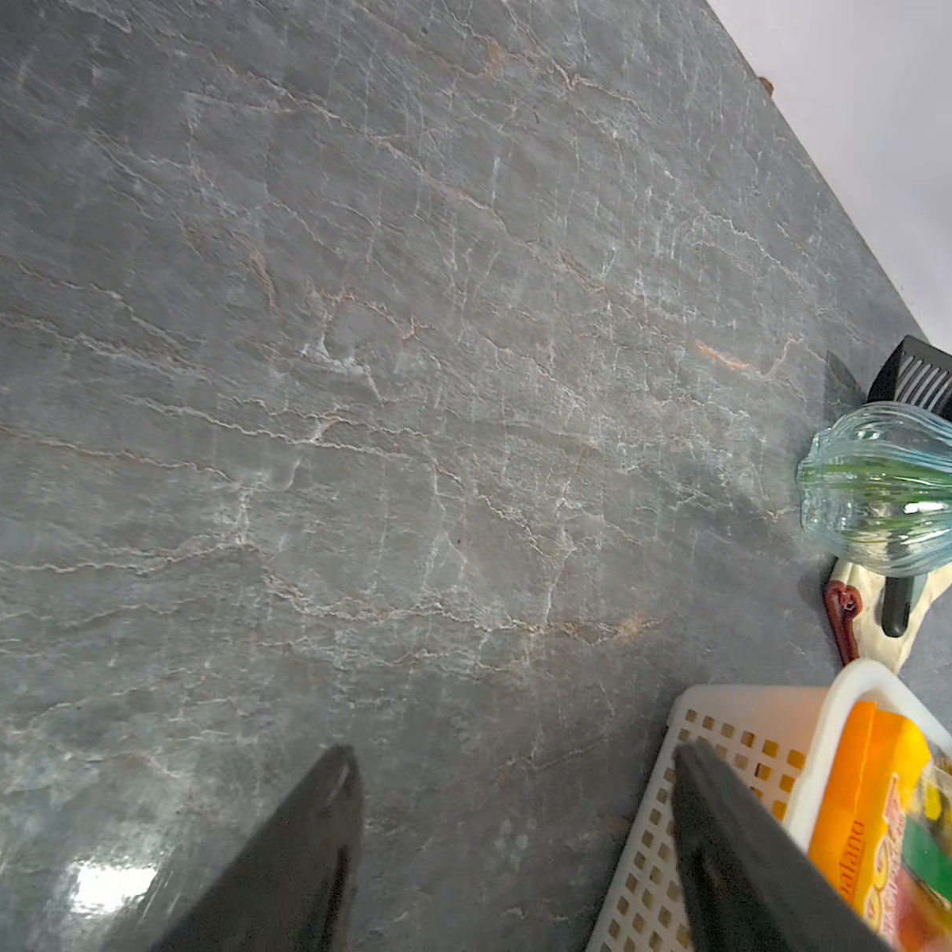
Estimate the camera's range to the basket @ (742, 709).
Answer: 26.8 centimetres
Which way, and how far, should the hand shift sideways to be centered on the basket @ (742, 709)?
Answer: right 11.6 centimetres
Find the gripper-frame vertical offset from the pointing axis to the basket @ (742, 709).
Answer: down 13.4 centimetres
